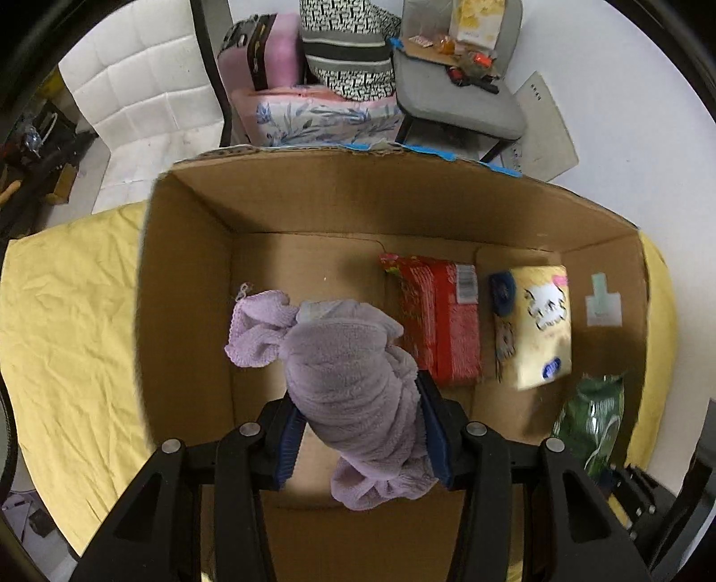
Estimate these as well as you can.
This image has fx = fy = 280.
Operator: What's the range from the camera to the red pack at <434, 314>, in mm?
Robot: 179 millimetres
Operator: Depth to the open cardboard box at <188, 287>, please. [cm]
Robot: 12.5 centimetres
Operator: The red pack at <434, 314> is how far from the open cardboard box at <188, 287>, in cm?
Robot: 15.1 centimetres
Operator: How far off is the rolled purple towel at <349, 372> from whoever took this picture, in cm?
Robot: 8.7 centimetres
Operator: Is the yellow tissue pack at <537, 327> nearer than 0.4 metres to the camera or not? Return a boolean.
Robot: true
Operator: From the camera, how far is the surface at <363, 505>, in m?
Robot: 0.106 metres
